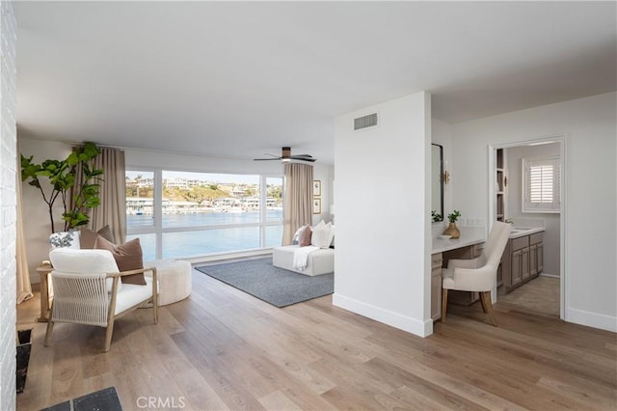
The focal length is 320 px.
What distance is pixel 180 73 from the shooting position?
254 cm

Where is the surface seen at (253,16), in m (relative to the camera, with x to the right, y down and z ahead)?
(-0.31, -1.04, 1.75)

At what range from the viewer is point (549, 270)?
531cm

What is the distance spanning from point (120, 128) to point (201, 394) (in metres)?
3.73

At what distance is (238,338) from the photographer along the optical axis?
302 cm

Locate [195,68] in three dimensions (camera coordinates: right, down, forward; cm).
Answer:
(-87, -105, 245)

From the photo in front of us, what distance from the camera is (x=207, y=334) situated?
3.11m

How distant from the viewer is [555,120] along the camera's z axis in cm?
340

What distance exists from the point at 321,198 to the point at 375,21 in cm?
730

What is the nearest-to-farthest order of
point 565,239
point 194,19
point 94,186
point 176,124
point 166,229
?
point 194,19 → point 565,239 → point 176,124 → point 94,186 → point 166,229

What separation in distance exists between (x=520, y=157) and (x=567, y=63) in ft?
12.6

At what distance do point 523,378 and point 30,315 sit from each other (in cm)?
497

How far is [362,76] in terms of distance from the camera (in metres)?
2.61

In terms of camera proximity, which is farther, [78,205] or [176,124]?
[78,205]

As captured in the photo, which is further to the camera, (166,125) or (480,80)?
(166,125)

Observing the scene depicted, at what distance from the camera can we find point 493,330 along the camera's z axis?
10.3ft

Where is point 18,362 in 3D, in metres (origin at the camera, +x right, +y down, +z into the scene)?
(-2.02, 1.09, 2.21)

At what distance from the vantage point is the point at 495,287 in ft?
13.1

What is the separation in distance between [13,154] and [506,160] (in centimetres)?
634

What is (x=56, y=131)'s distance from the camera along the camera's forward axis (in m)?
4.50

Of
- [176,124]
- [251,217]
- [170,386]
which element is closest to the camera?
[170,386]

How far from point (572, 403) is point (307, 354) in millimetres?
1820

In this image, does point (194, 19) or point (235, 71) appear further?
point (235, 71)
